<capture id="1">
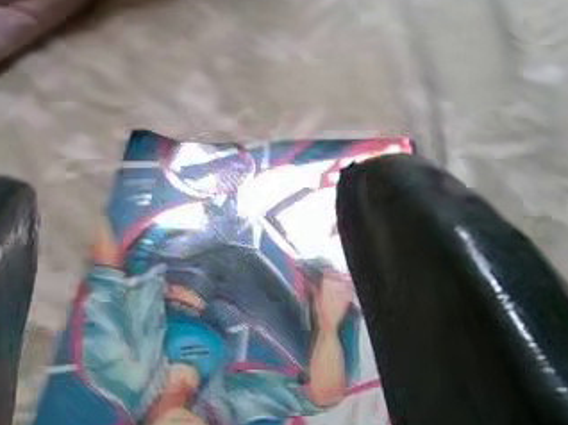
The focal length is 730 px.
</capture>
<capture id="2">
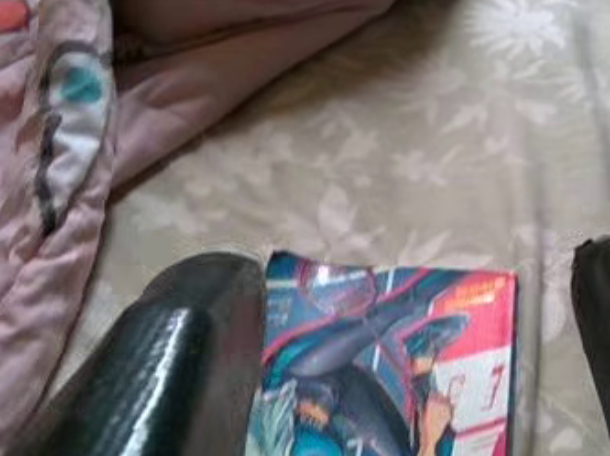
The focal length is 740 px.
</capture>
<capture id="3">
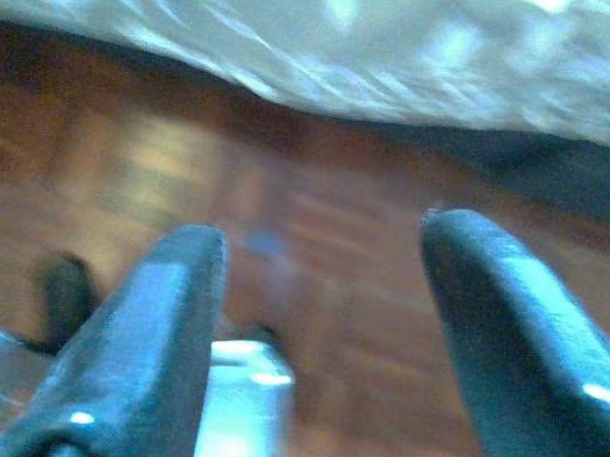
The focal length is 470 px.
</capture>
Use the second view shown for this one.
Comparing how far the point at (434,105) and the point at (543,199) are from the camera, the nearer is the point at (543,199).
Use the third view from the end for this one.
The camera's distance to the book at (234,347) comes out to 11.7 inches.
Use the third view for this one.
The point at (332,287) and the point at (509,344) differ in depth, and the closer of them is the point at (509,344).
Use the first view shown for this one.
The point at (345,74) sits 17.3 inches from the camera.
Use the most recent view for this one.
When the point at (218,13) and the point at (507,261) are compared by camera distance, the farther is the point at (218,13).
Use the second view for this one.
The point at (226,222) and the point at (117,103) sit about 5.1 inches from each other.
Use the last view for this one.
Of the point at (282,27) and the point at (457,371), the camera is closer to the point at (457,371).
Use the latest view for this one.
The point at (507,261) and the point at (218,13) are 13.9 inches apart.
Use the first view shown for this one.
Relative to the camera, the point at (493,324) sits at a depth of 2.7 inches.
